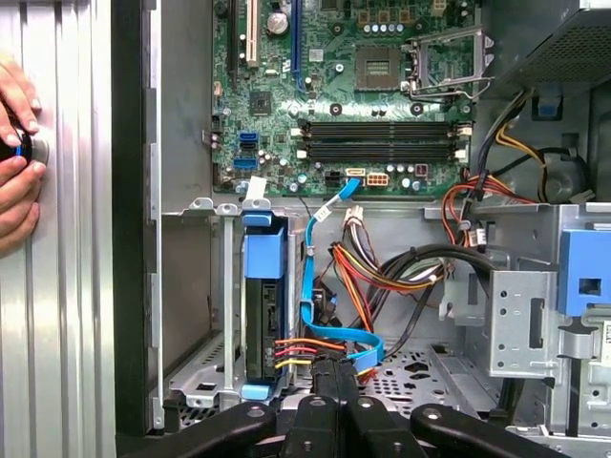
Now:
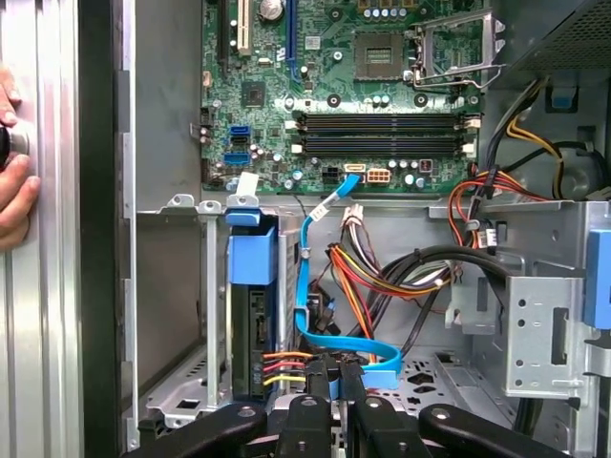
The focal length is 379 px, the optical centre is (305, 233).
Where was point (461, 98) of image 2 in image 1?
[454, 107]
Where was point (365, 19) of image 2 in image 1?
[364, 34]
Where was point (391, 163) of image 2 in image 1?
[389, 168]
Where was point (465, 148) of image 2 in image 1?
[457, 154]
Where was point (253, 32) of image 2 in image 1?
[260, 45]
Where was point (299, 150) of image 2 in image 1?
[303, 155]
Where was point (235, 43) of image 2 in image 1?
[244, 55]
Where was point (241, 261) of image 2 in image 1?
[255, 258]
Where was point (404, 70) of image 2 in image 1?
[401, 81]
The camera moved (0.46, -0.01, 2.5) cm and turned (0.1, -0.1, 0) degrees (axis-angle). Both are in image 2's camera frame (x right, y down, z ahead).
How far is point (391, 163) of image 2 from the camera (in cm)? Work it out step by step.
In image 1: (389, 168)
Lens distortion: small
Corrected for the turn = (389, 168) rotated by (-0.1, 0.1, 0) degrees = (390, 169)
Parallax in y = 169 - 163 = 6 px, too small to triangulate
Estimated depth: about 32.2 cm
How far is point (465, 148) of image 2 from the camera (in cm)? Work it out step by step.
In image 1: (457, 154)
Lens distortion: small
Corrected for the turn = (457, 154) rotated by (-0.1, 0.1, 0) degrees = (458, 155)
Parallax in x = 458 - 465 = -7 px, too small to triangulate
Estimated depth: about 30.6 cm
